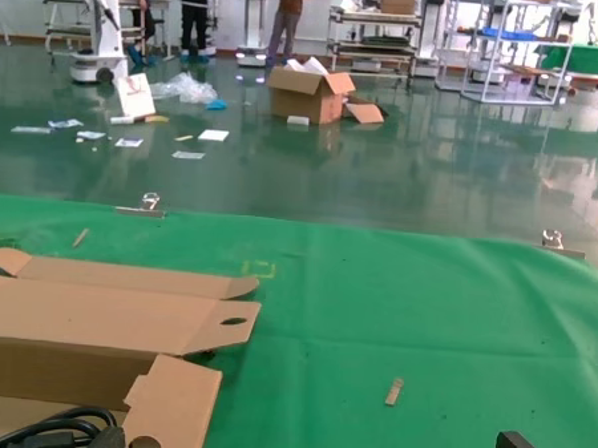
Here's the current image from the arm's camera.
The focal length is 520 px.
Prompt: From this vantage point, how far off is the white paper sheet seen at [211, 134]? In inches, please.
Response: 155.1

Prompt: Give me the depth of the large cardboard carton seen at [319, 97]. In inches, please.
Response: 168.6

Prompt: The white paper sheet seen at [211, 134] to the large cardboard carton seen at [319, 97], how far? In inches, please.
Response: 38.4

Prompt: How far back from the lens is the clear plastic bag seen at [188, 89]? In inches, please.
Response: 191.4

